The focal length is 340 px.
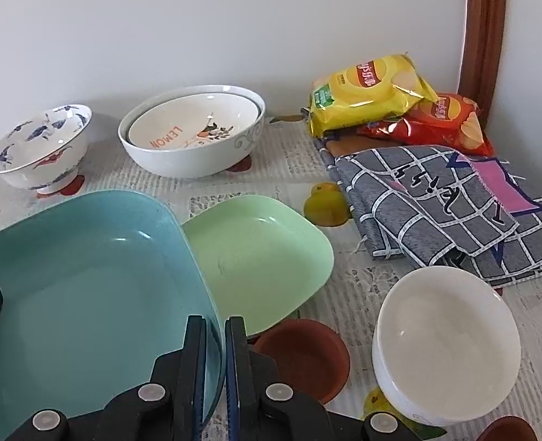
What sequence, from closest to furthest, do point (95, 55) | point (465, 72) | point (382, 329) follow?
point (382, 329) → point (95, 55) → point (465, 72)

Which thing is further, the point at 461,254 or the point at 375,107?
the point at 375,107

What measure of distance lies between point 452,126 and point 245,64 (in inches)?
12.83

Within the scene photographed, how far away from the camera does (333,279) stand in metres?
0.31

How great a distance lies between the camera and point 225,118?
487mm

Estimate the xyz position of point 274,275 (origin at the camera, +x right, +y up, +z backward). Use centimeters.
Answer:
(0.4, -5.0, -31.2)

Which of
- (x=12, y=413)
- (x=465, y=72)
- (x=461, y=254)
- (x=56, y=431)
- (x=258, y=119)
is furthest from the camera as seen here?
(x=465, y=72)

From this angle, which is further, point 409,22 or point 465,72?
point 465,72

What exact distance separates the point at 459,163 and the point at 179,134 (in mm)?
390

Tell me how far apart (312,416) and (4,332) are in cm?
17.3

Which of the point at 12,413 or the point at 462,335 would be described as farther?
the point at 462,335

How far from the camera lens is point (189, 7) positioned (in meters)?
0.43

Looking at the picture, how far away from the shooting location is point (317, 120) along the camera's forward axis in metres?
0.45

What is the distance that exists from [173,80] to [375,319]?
1.483 feet

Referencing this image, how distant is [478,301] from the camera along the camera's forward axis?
0.23 m

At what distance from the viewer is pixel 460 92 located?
0.58 metres

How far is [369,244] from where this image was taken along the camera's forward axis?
322 mm

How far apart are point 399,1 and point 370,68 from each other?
0.592 ft

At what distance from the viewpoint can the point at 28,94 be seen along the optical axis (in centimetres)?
44.2

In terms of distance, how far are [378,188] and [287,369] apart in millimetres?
187

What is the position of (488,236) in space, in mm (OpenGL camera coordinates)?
(233, -12, -305)

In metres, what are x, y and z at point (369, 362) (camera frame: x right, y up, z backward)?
(0.084, -0.112, -0.250)

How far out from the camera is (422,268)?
24.3cm
